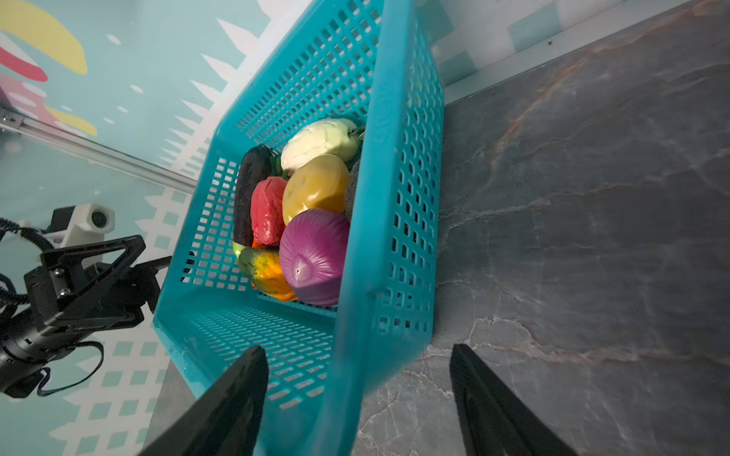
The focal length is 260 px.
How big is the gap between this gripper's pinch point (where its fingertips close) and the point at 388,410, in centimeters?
10.8

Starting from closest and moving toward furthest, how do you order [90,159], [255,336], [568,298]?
[568,298] → [255,336] → [90,159]

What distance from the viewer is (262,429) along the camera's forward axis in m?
0.094

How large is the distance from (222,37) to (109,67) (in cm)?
20.6

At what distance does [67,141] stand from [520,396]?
2.814ft

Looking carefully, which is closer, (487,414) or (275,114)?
(487,414)

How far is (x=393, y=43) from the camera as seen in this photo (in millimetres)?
118

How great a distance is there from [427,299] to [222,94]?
0.347m

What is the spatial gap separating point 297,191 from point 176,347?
0.148m

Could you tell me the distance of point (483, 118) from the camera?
7.32 inches

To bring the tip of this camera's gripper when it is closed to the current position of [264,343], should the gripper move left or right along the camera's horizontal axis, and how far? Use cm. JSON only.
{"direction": "left", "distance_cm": 6.9}

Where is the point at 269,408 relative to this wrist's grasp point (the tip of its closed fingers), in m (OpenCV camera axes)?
(-0.036, 0.023, 0.011)

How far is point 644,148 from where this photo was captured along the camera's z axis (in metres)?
0.120

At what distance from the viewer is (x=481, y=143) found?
18.1 centimetres

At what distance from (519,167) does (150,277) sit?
42.1cm

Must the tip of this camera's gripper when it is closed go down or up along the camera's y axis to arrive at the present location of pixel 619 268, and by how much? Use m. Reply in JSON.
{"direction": "up", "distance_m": 0.029}

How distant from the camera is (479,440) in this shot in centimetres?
7.9

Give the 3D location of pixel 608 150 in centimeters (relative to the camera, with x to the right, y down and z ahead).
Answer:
(12.6, -3.2, 12.9)

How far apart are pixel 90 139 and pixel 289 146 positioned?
1.935 feet

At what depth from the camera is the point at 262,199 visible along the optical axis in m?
0.287

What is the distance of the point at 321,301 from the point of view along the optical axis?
19.8 cm

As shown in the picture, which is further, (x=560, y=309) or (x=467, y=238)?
(x=467, y=238)

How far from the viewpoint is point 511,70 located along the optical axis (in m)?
0.198

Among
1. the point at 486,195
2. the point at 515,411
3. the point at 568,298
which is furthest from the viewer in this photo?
the point at 486,195

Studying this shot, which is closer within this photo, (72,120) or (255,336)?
(255,336)

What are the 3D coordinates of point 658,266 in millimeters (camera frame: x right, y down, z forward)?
(125, 19, 106)

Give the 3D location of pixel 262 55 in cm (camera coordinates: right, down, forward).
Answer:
(-10.0, -15.8, 26.5)
